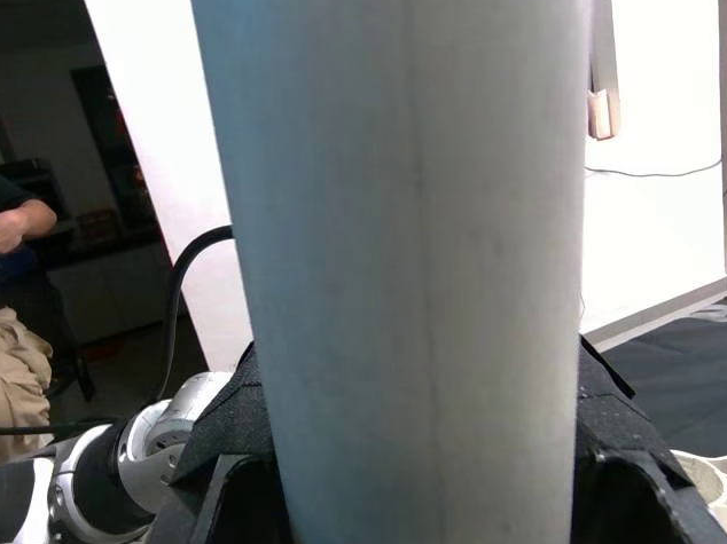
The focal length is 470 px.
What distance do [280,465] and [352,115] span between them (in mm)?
46

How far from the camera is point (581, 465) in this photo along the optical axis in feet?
0.213

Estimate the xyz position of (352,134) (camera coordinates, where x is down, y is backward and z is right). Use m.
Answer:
(-0.014, -0.046, -0.001)

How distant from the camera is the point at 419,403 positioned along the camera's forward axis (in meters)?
0.054

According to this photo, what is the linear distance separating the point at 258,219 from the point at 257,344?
18 mm

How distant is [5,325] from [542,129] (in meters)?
1.321

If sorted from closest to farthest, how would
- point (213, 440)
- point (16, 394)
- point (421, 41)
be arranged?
point (421, 41) < point (213, 440) < point (16, 394)

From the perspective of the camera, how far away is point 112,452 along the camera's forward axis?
27.0cm

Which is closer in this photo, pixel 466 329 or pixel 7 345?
pixel 466 329

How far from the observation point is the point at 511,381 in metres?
0.054

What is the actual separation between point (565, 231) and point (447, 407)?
0.024 m

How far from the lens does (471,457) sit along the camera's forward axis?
5.6 cm

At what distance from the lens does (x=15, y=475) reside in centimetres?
27.4

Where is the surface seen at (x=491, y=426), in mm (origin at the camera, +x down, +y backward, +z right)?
(18, -55, 15)

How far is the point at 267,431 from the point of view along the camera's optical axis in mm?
66

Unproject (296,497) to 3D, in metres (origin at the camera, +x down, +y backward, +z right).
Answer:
(0.030, -0.063, -0.009)

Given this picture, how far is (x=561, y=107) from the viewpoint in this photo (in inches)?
1.86

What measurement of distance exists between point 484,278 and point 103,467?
0.300 m

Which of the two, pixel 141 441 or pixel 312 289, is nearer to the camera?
pixel 312 289

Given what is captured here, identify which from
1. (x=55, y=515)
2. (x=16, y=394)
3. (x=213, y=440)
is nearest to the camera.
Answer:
(x=213, y=440)

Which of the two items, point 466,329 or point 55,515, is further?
point 55,515

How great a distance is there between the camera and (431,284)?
1.95 inches
